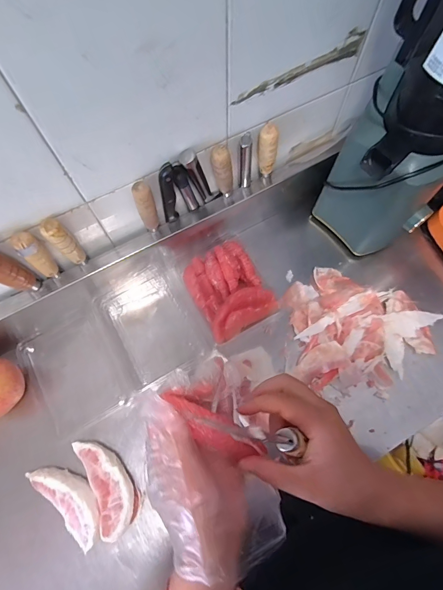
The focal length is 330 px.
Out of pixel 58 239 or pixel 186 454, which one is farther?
pixel 58 239

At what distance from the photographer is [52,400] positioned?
0.505 metres

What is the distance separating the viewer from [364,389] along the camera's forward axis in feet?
1.663

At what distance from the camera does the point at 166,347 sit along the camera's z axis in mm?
533

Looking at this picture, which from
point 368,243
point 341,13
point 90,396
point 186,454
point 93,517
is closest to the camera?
point 186,454

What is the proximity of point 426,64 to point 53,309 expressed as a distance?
59.6 cm

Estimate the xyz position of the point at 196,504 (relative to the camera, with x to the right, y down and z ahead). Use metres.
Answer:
(-0.017, 0.146, 0.228)

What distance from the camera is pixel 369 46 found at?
43.0 cm

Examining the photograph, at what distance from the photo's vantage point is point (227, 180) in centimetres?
48.3

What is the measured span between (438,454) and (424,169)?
95.0 cm

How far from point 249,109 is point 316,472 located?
405 mm

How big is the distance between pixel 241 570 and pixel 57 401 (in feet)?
1.218

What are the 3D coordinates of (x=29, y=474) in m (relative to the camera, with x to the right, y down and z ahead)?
(-0.267, 0.249, 0.459)

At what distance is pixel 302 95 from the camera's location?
45.3 centimetres

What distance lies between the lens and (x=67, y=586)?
422 millimetres

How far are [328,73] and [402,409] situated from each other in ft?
1.607

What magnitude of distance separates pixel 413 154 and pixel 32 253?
0.479 m

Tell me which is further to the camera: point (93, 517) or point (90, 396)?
point (90, 396)

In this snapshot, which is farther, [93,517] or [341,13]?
[93,517]

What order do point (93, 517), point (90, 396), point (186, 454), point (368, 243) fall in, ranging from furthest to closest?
point (368, 243)
point (90, 396)
point (93, 517)
point (186, 454)

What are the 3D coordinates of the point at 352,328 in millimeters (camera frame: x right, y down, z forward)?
(201, 51, 505)

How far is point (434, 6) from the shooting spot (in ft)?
1.080

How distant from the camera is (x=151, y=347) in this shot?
53.6 cm
